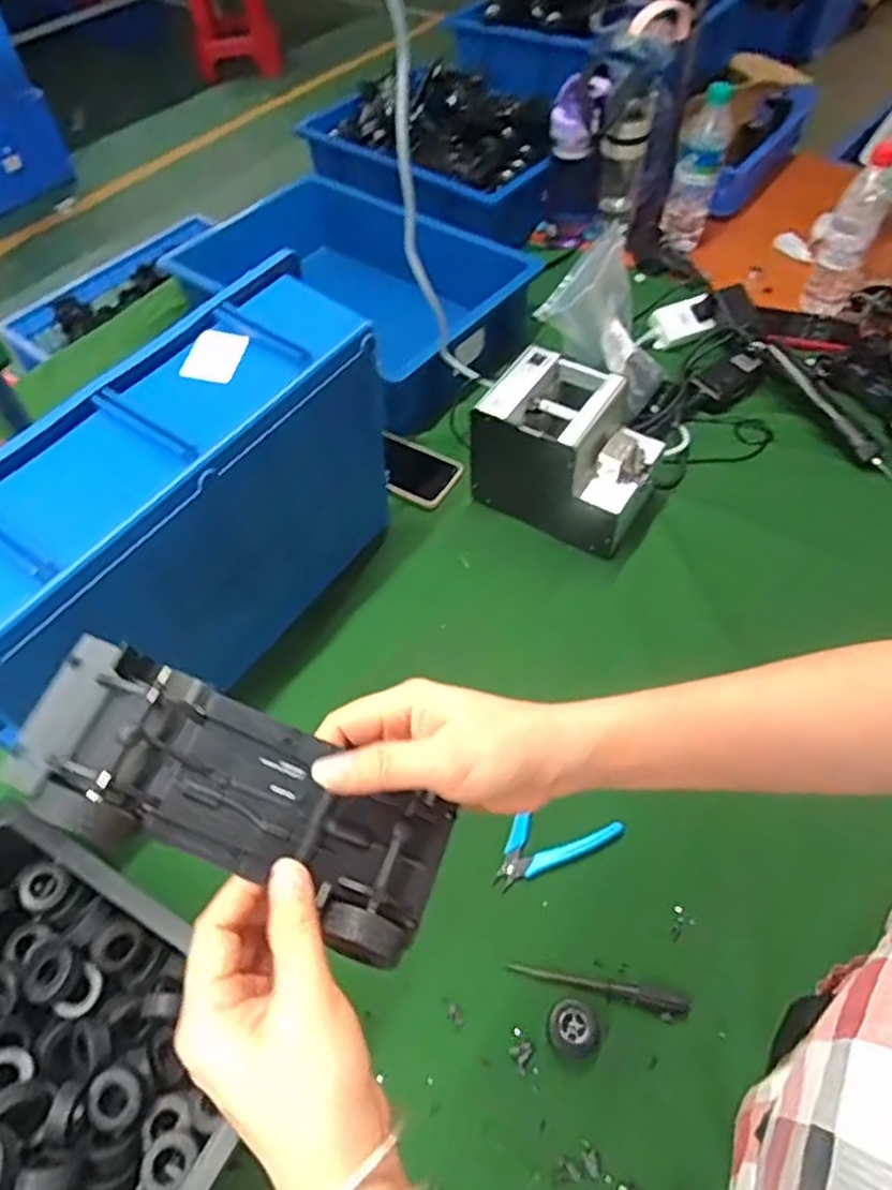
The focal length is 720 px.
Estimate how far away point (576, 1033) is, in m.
0.54
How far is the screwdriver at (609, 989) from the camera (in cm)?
56.6
